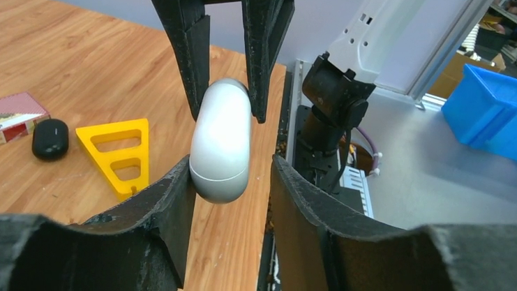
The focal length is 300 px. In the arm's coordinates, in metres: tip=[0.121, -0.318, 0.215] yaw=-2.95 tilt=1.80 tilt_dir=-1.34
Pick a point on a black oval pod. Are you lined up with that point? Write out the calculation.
Black oval pod: pixel (51, 130)
Going straight down, the gripper lands at: (234, 161)
Error right in the picture ≈ -0.202 m
Error up in the picture ≈ 0.186 m
Picture right, in the arm's axes = (cos(yaw), sin(yaw)) = (cos(-2.95), sin(-2.95)) = (-0.982, -0.190)
Picture up, in the arm's axes = (-sin(yaw), cos(yaw)) = (0.190, -0.982)
Move = error right * picture right + error up * picture up = -0.202 * (-0.982, -0.190) + 0.186 * (0.190, -0.982) = (0.234, -0.144) m
New position = tip + move = (0.121, -0.318) + (0.234, -0.144) = (0.355, -0.462) m
Distance to move = sqrt(0.234^2 + (-0.144)^2) = 0.275 m
Lined up (within 0.02 m)? 0.275 >= 0.02, so no
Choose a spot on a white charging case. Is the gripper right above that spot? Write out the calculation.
White charging case: pixel (220, 146)
Going straight down, the gripper lands at: (234, 161)
Error right in the picture ≈ -0.010 m
Error up in the picture ≈ -0.022 m (as if seen from straight overhead; perspective puts the point's pixel above the landing spot)
Picture right, in the arm's axes = (cos(yaw), sin(yaw)) = (cos(-2.95), sin(-2.95)) = (-0.982, -0.190)
Picture up, in the arm's axes = (-sin(yaw), cos(yaw)) = (0.190, -0.982)
Move = error right * picture right + error up * picture up = -0.010 * (-0.982, -0.190) + (-0.022) * (0.190, -0.982) = (0.006, 0.024) m
New position = tip + move = (0.121, -0.318) + (0.006, 0.024) = (0.127, -0.294) m
Distance to move = sqrt(0.006^2 + 0.024^2) = 0.025 m
Lined up (within 0.02 m)? 0.025 >= 0.02, so no
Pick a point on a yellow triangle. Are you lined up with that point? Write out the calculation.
Yellow triangle: pixel (113, 160)
Going straight down, the gripper lands at: (234, 161)
Error right in the picture ≈ -0.120 m
Error up in the picture ≈ 0.161 m
Picture right, in the arm's axes = (cos(yaw), sin(yaw)) = (cos(-2.95), sin(-2.95)) = (-0.982, -0.190)
Picture up, in the arm's axes = (-sin(yaw), cos(yaw)) = (0.190, -0.982)
Move = error right * picture right + error up * picture up = -0.120 * (-0.982, -0.190) + 0.161 * (0.190, -0.982) = (0.148, -0.135) m
New position = tip + move = (0.121, -0.318) + (0.148, -0.135) = (0.269, -0.453) m
Distance to move = sqrt(0.148^2 + (-0.135)^2) = 0.200 m
Lined up (within 0.02 m)? 0.200 >= 0.02, so no
